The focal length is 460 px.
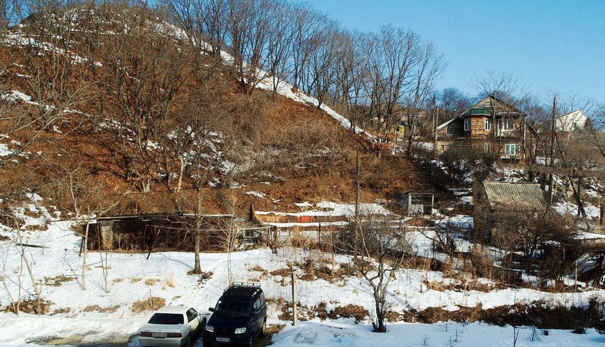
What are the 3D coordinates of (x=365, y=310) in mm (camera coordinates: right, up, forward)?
(2499, -5364, 18026)

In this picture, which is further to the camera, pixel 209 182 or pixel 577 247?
pixel 209 182

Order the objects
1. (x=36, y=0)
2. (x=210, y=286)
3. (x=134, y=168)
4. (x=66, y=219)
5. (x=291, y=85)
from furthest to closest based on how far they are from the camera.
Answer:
1. (x=291, y=85)
2. (x=36, y=0)
3. (x=134, y=168)
4. (x=66, y=219)
5. (x=210, y=286)

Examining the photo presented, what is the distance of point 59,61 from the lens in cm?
3909

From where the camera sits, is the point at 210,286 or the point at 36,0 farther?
the point at 36,0

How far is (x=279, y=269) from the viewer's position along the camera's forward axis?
21.3 m

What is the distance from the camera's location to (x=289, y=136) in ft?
141

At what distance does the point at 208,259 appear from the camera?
2247 cm

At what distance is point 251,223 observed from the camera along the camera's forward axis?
84.6 ft

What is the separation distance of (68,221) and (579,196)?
37331 mm

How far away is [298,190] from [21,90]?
894 inches

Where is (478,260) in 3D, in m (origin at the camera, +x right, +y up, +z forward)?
(8.82, -4.34, 22.44)

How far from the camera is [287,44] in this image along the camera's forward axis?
56.5 meters

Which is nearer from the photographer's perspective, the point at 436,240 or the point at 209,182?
the point at 436,240

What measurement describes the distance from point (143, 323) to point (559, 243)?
65.8 feet

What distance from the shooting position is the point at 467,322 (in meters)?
17.2

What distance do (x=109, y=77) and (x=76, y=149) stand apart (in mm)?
6944

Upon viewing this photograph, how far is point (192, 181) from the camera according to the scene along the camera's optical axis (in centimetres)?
3426

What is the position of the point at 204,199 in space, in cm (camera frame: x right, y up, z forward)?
(-650, -174, 3137)

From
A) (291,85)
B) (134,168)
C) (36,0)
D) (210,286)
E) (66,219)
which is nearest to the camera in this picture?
(210,286)

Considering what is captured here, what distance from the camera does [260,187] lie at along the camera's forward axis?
36019 millimetres

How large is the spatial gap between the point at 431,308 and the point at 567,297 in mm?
6405

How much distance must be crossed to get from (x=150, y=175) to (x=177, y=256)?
12.3 m
